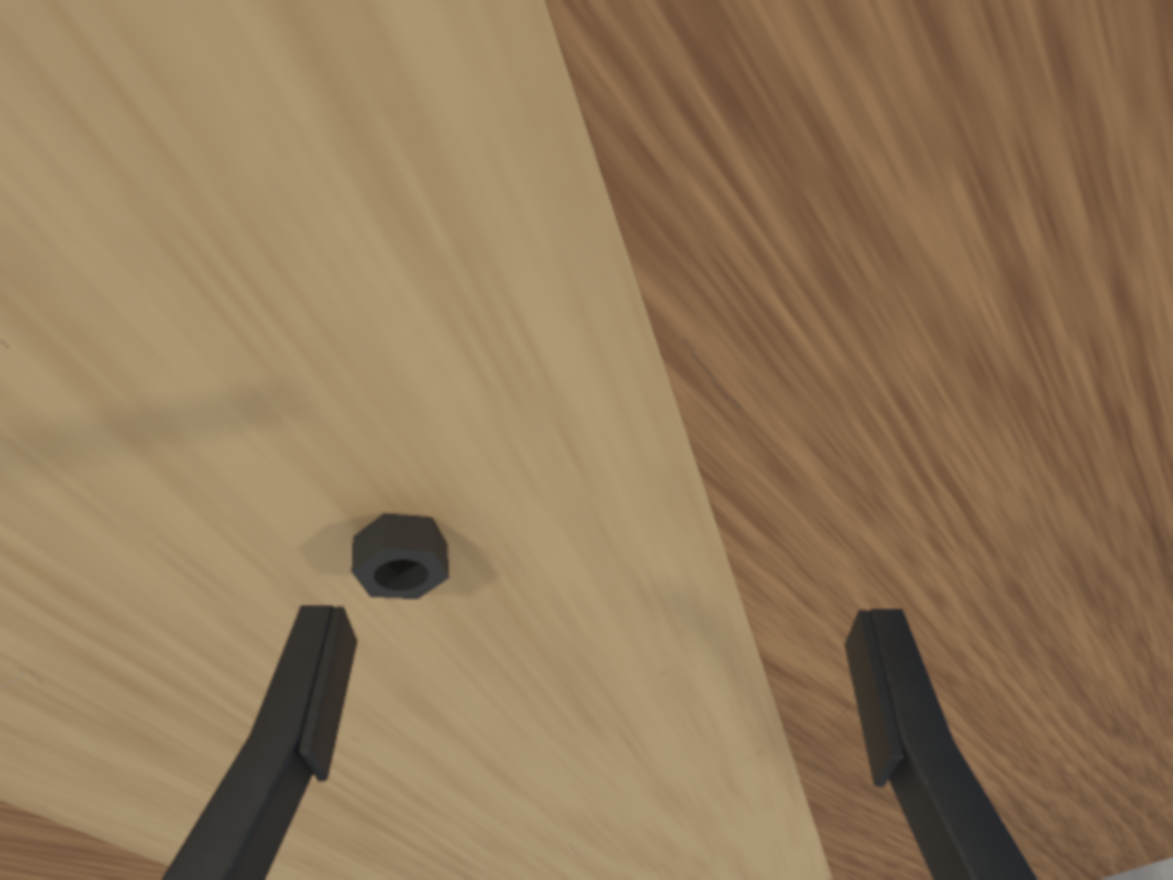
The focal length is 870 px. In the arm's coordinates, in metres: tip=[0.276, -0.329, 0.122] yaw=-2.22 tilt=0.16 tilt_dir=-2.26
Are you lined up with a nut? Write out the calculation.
Nut: pixel (400, 543)
Where the gripper would land: (546, 333)
Error right in the image ≈ -0.036 m
Error up in the image ≈ -0.049 m
Image right, in the arm's axes = (cos(yaw), sin(yaw)) = (cos(-2.22), sin(-2.22)) = (-0.605, -0.797)
Image up, in the arm's axes = (-sin(yaw), cos(yaw)) = (0.797, -0.605)
Move = error right · image right + error up · image up = -0.036 · (-0.605, -0.797) + (-0.049) · (0.797, -0.605) = (-0.017, 0.058) m
Target = tip + move = (0.276, -0.329) + (-0.017, 0.058) = (0.259, -0.271) m
Distance to move = √((-0.017)² + 0.058²) = 0.060 m
Lined up (within 0.02 m)? 0.060 ≥ 0.02, so no
